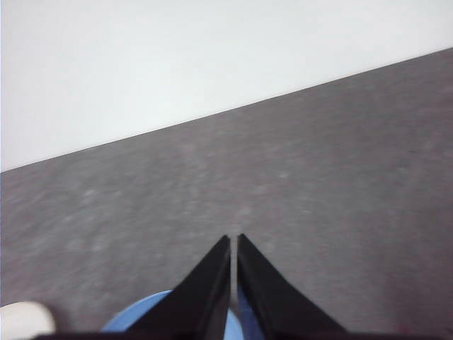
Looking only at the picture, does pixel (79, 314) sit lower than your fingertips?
yes
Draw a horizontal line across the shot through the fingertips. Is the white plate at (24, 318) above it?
no
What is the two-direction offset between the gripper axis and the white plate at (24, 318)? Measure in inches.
left by 11.0 in; down by 10.7 in
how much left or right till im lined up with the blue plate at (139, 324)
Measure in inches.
left by 0.8 in
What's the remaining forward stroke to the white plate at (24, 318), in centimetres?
22.3 cm
